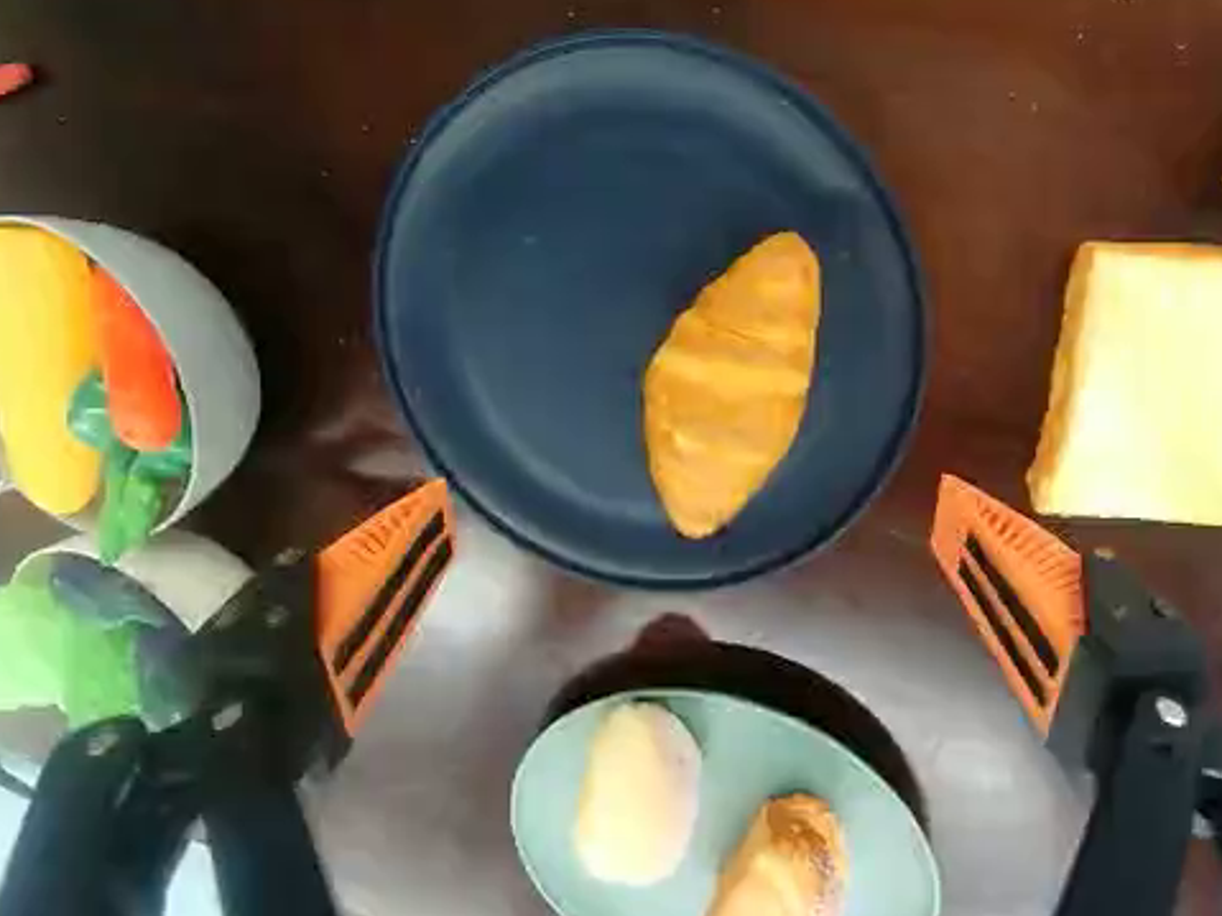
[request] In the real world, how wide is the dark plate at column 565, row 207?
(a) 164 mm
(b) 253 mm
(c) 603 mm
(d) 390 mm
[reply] b
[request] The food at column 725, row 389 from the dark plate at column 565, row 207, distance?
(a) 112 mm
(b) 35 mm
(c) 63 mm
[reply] a
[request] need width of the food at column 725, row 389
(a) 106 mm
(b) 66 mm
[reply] b
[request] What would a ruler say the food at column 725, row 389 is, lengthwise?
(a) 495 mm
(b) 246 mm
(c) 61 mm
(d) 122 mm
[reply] d
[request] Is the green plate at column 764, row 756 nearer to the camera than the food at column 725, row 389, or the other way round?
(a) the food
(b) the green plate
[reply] a
